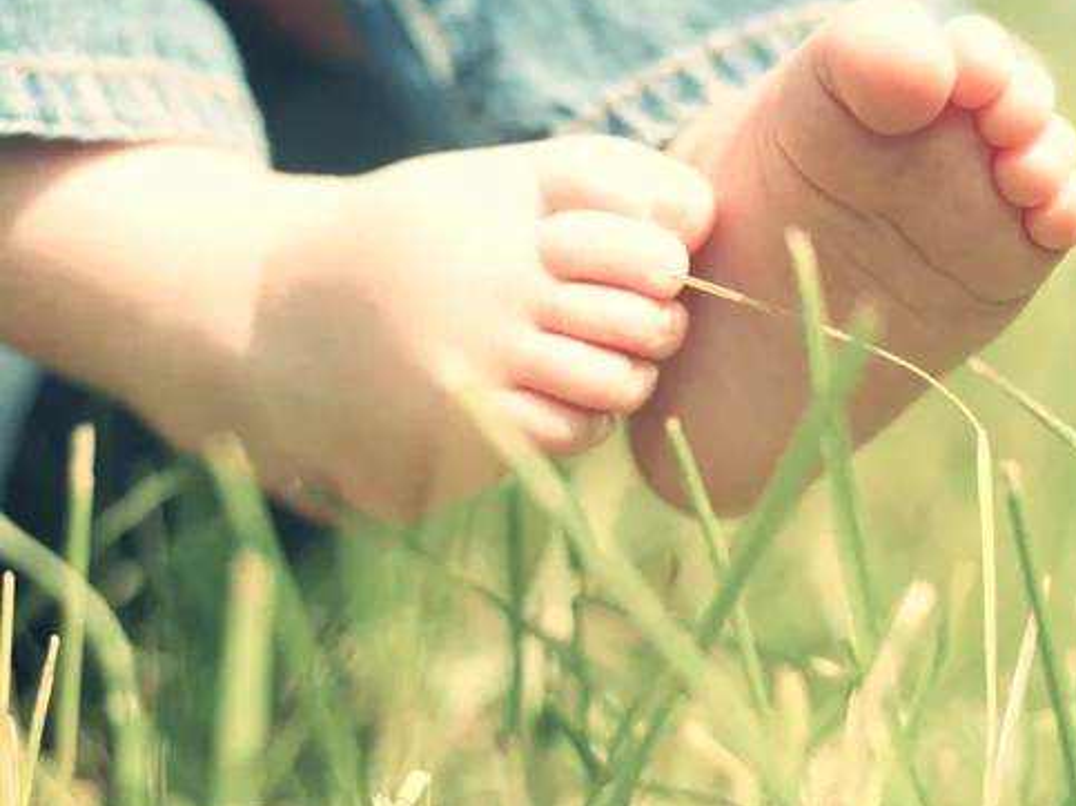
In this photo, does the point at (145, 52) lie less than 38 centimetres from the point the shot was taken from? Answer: nope
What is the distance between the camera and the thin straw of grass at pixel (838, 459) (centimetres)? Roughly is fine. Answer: The camera is separated from the thin straw of grass at pixel (838, 459) by 39 centimetres.
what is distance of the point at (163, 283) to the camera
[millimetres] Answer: Measured from the camera, the point at (163, 283) is 511 millimetres away.
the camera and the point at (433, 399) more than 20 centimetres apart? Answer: yep
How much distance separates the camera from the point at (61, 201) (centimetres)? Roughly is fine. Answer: The point at (61, 201) is at a depth of 52 centimetres.
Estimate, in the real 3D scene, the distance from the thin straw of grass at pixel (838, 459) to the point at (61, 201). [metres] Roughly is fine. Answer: The straight-line distance between the thin straw of grass at pixel (838, 459) and the point at (61, 201) is 0.21 metres.
